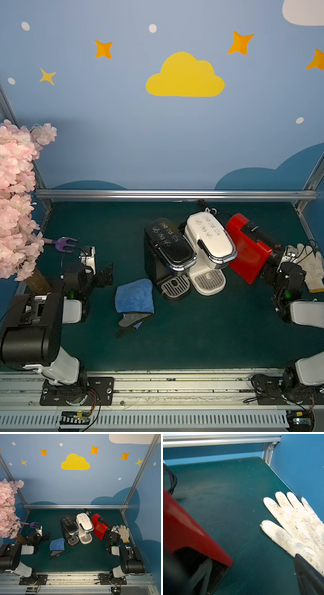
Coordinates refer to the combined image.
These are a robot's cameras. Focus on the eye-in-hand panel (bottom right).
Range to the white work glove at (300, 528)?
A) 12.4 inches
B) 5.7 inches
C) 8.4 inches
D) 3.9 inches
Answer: C)
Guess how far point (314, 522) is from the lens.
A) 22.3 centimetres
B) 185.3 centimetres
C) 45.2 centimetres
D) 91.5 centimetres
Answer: A)
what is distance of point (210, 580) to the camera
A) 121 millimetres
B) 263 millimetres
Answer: A)
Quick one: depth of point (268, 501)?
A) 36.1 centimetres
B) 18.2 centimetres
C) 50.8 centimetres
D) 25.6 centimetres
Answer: D)
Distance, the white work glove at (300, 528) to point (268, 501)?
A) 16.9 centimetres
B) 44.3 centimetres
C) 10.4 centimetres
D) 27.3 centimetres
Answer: C)
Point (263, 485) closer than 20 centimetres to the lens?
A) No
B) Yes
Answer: A)
